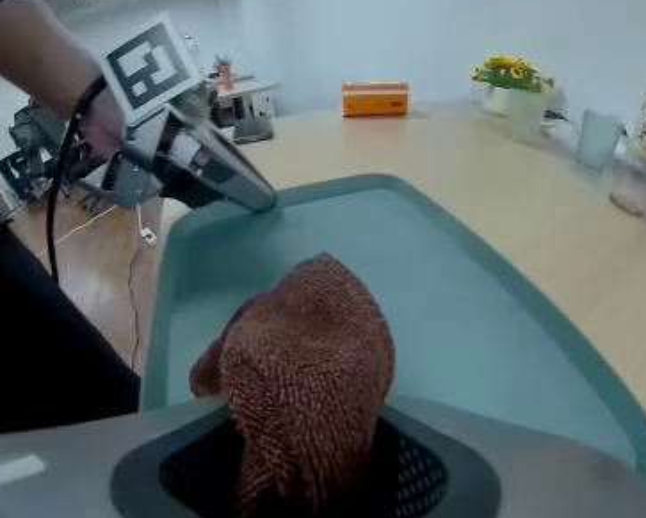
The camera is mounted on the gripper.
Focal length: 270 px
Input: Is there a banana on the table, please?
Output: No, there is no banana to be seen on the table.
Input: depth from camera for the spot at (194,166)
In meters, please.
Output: 0.210 m
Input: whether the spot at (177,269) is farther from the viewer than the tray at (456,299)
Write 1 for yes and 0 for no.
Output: 1
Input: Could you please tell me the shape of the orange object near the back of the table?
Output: It is rectangular, like a small box.
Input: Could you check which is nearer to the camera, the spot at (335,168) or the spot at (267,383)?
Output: the spot at (267,383)
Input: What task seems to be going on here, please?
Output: Handling a brown cloth with grippers
